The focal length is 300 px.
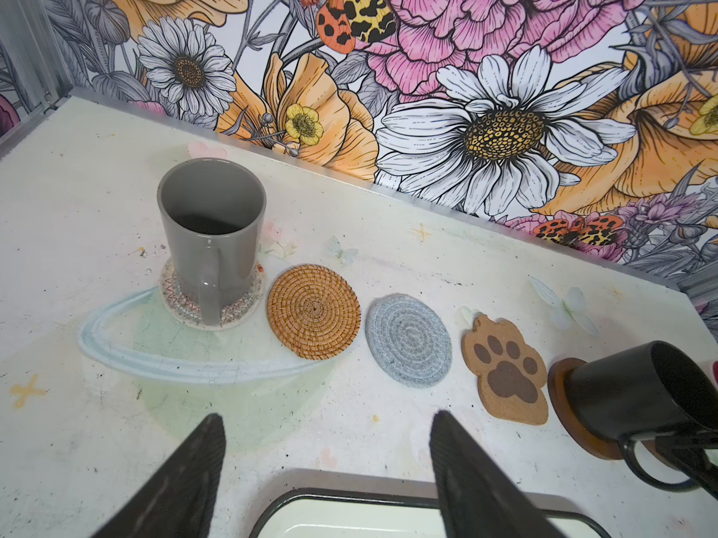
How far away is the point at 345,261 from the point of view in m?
0.399

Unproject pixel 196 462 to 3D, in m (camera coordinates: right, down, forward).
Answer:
(-0.039, 0.043, 0.071)

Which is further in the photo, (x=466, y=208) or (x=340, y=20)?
(x=466, y=208)

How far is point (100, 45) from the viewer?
366mm

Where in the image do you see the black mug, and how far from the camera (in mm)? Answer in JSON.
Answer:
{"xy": [638, 396], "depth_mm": 341}

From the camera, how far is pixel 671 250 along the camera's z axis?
0.640m

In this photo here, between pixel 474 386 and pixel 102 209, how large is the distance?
46.6cm

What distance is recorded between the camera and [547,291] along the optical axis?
20.31 inches

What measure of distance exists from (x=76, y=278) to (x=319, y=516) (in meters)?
0.300

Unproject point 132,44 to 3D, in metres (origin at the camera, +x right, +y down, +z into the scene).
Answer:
(-0.300, -0.279, 0.365)

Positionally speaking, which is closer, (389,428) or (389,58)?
(389,428)

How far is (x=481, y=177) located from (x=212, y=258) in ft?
1.479

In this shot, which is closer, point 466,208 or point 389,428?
point 389,428

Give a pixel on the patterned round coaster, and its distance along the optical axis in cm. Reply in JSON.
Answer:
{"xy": [235, 311], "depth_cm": 30.3}

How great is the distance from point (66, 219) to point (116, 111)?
0.603 ft

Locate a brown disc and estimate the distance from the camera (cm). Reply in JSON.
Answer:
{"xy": [557, 385], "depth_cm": 41.0}

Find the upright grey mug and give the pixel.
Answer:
[211, 223]

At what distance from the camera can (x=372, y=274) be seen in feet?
1.329

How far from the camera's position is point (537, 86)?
1.323 feet

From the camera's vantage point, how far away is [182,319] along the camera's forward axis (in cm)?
28.0

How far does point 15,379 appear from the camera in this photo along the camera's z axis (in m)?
0.218
